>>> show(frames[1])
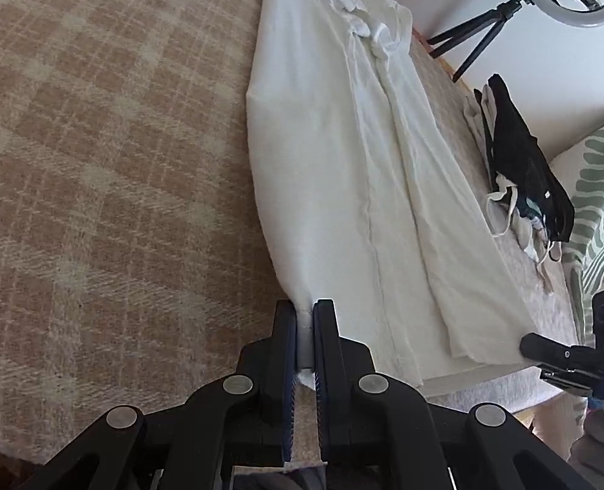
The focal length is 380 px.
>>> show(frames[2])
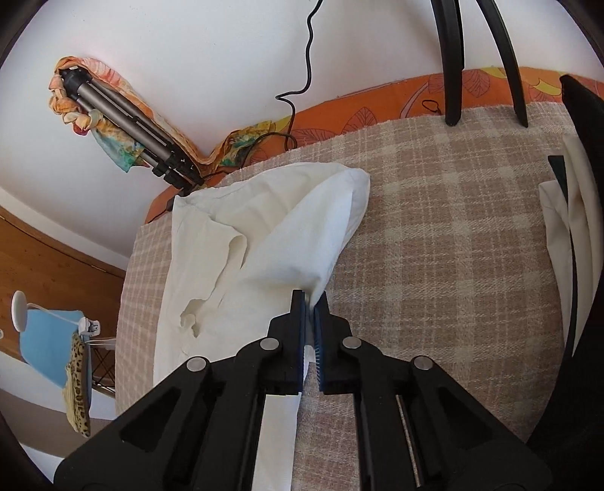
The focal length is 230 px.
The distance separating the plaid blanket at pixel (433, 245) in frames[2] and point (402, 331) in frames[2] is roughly 5 centimetres.
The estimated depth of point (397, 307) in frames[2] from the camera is 12 centimetres.
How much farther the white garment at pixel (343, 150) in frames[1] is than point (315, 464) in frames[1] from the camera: 8 centimetres.
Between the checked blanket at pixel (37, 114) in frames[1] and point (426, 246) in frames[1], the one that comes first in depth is the checked blanket at pixel (37, 114) in frames[1].
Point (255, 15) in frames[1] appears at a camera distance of 24 centimetres.
